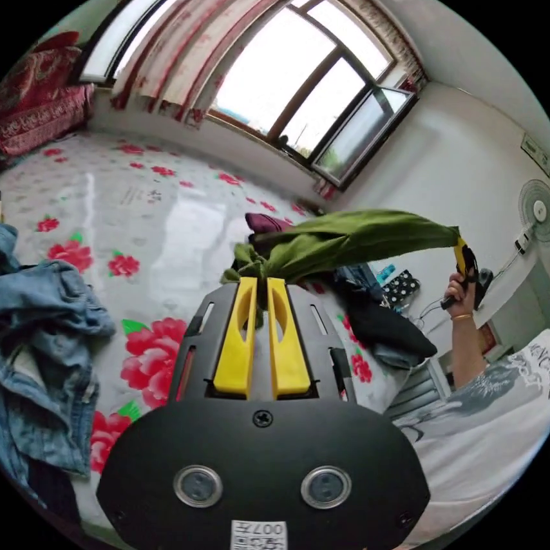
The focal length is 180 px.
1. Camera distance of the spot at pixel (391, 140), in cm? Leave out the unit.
139.7
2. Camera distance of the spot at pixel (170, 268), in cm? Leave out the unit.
44.1
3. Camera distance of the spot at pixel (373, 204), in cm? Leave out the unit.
166.6
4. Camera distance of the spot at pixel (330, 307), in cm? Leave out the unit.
77.3
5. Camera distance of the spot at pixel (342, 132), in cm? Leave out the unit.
157.7
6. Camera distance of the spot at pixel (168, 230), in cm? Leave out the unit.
53.5
